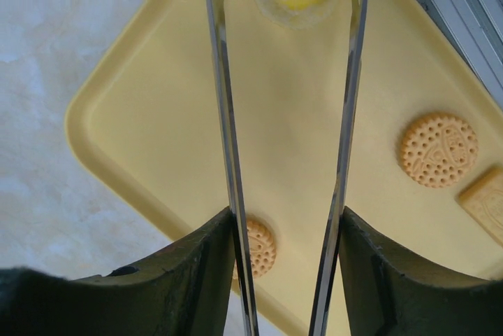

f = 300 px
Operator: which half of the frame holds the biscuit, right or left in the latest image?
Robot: right
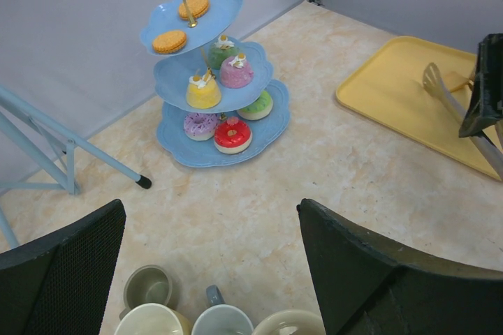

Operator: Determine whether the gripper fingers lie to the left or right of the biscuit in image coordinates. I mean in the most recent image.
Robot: right
